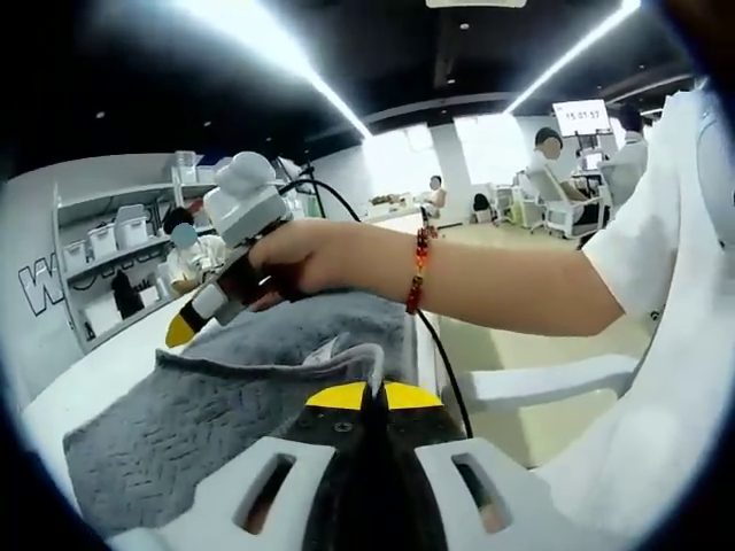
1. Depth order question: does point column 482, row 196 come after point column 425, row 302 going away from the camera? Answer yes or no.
yes
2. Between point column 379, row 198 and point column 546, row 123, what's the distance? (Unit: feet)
approximately 17.3 ft
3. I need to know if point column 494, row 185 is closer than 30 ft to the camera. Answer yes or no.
yes
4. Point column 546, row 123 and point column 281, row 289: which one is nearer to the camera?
point column 281, row 289
